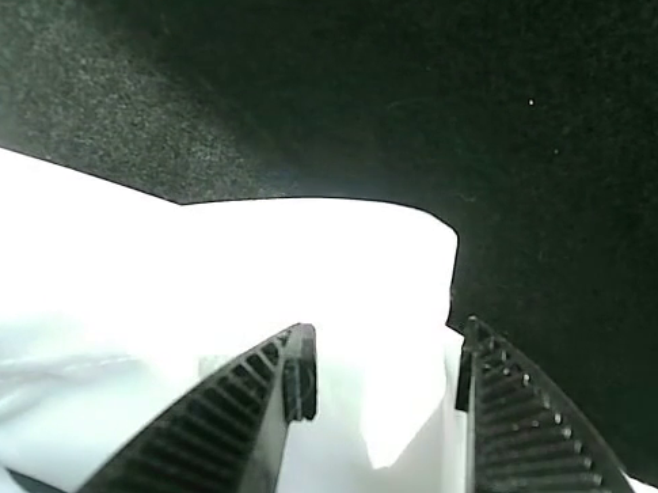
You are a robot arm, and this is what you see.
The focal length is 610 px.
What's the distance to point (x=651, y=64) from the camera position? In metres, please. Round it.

Estimated at 0.14 m.

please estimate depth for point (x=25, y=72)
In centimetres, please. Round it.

Roughly 15 cm.

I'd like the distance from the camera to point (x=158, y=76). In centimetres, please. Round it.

It's about 15 cm away.

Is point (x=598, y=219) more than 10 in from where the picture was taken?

No

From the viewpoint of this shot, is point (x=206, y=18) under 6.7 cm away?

No

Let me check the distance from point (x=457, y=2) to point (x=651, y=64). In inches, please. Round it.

Around 2 in.

